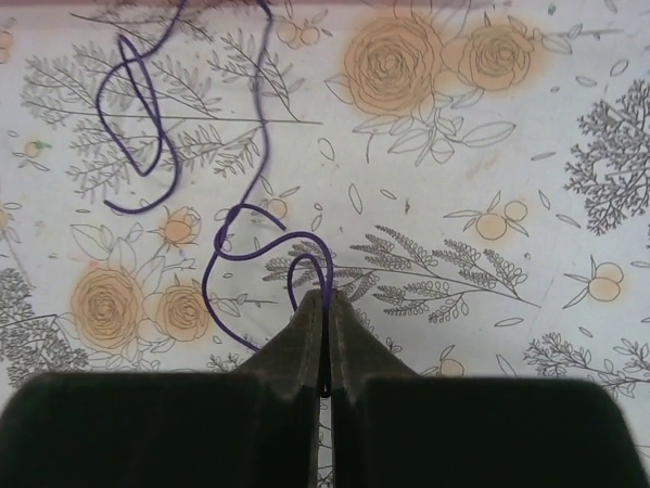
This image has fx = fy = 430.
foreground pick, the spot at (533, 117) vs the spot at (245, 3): The spot at (533, 117)
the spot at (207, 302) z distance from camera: 19 centimeters
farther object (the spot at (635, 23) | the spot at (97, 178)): The spot at (97, 178)
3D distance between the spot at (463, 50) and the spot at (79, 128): 18 centimeters
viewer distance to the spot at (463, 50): 17 centimeters
